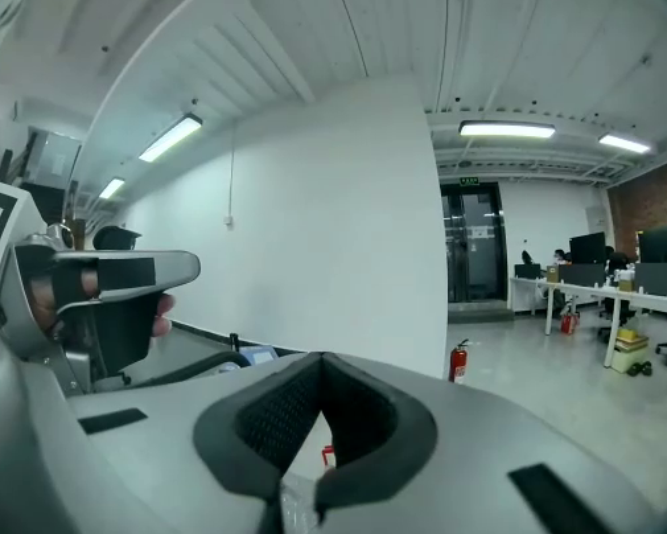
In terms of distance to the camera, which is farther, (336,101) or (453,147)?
(453,147)

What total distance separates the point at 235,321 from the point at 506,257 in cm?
449.2

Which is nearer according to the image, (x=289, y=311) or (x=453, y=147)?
(x=289, y=311)

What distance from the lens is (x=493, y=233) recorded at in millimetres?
3251

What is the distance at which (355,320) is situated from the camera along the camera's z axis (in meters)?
1.455

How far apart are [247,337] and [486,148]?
3.852 meters

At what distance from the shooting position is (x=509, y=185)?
3011mm

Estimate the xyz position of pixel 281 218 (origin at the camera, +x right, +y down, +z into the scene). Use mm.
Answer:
(-430, -401, 1605)

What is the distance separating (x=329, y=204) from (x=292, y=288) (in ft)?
2.407

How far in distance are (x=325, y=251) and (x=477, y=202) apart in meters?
3.570

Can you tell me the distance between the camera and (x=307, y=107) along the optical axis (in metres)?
1.519

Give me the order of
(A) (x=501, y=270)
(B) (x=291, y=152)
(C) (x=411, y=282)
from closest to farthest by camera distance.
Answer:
(C) (x=411, y=282)
(B) (x=291, y=152)
(A) (x=501, y=270)

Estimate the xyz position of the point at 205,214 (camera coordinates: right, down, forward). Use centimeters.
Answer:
(-138.8, -55.3, 189.5)

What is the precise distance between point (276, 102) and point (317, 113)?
54.3 centimetres

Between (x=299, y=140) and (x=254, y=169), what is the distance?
50.9cm

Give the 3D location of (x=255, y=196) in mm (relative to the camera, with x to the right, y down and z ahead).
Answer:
(-712, -641, 1684)

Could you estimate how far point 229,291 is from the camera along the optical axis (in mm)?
1806

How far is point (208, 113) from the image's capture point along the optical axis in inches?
62.16

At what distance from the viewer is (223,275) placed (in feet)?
5.979

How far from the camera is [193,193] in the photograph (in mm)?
1964

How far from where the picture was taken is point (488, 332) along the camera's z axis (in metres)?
2.552

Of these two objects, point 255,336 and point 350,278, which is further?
point 255,336

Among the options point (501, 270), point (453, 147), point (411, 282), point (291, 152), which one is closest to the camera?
point (411, 282)
